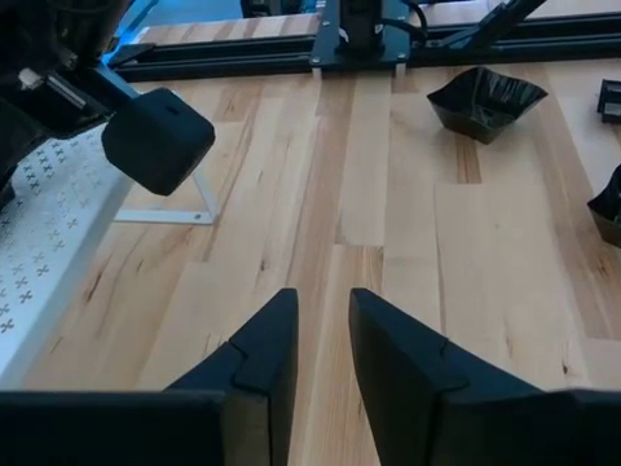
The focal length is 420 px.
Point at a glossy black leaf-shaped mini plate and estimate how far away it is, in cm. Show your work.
Position in the image: (481, 102)
Edge pixels: (448, 128), (509, 76)
Size in the image = √((509 - 448)² + (128 - 76)²) = 80 px
Physical size ≈ 8.6 cm
Distance from the camera = focal length · physical size / size in the image = 420 · 8.6 / 80 = 45.1 cm
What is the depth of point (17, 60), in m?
0.157
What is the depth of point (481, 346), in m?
0.293
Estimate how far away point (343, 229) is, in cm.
38.0
